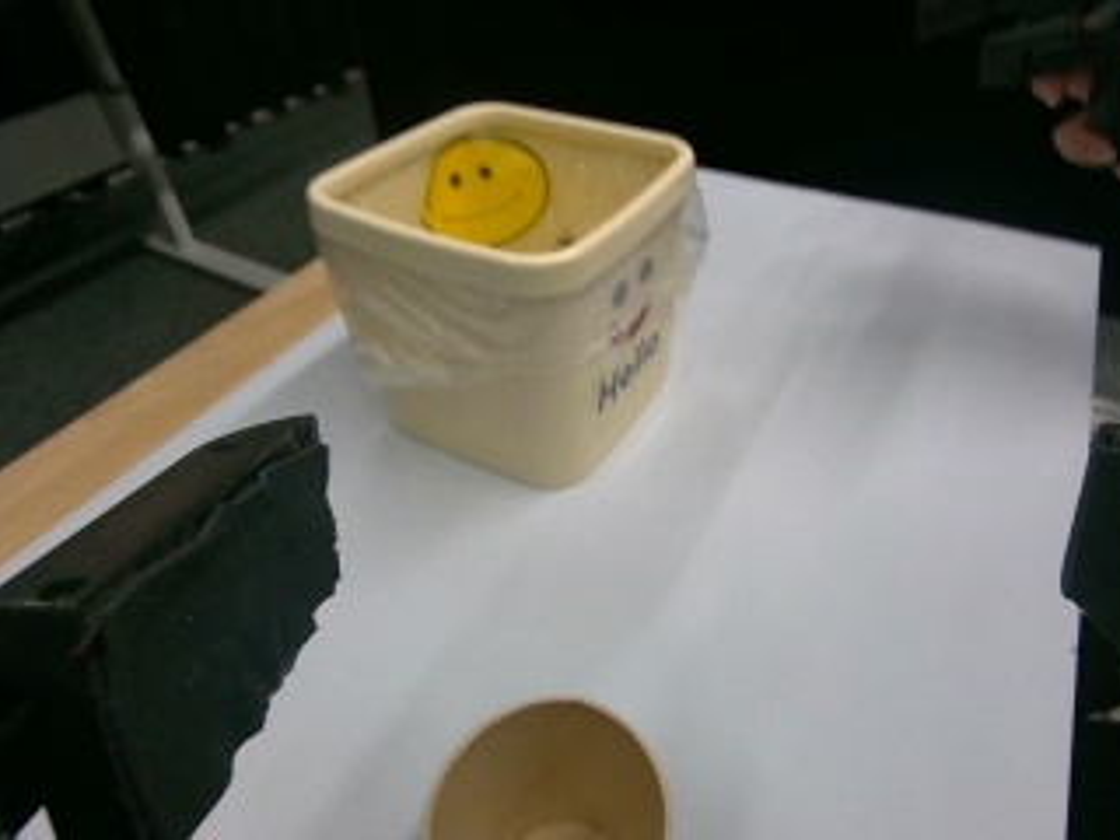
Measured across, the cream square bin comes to 198 millimetres.
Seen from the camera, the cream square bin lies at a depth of 327 millimetres.
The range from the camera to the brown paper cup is 277 millimetres.
